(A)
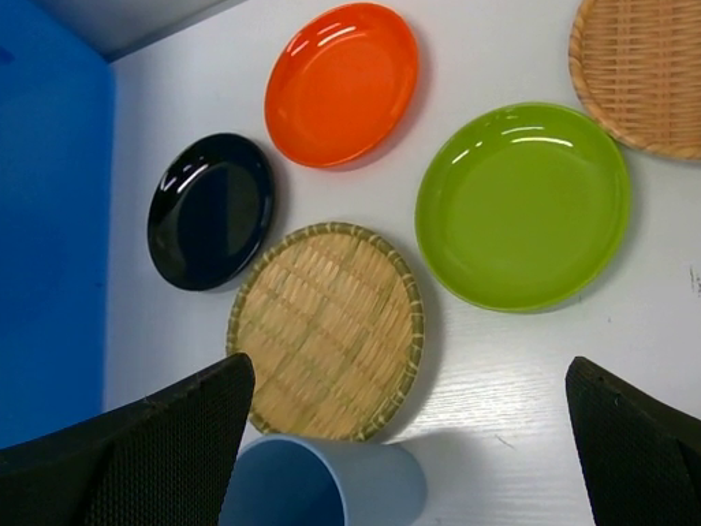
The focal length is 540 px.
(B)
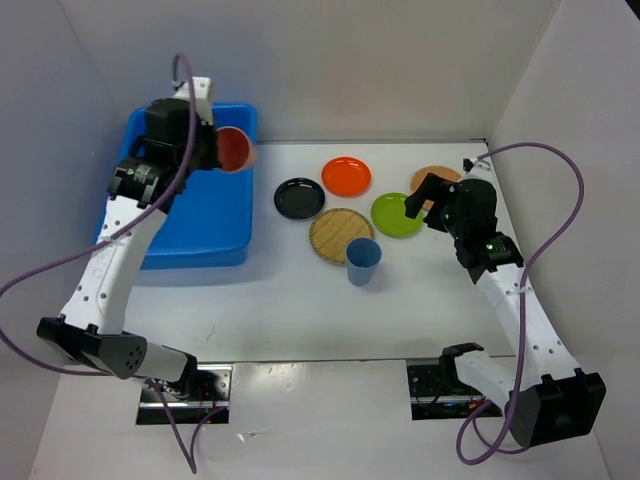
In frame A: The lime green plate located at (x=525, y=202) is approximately 0.149 m in width.
